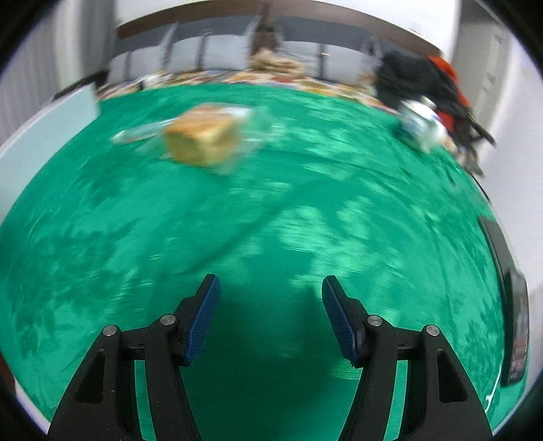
- straight-line distance the surface at (179, 155) to the surface at (326, 234): 170 mm.
- straight-line distance the surface at (238, 162) to the surface at (257, 309): 156 mm.
- straight-line distance the surface at (108, 330) to the surface at (139, 209): 137 mm.
- nearer the camera, the surface at (139, 209) or the surface at (108, 330): The surface at (108, 330).
- distant one of the surface at (257, 309), the surface at (179, 155): The surface at (179, 155).
- depth at the surface at (263, 112): 325 mm.
- closest between the surface at (238, 162) and the surface at (326, 234): The surface at (326, 234).
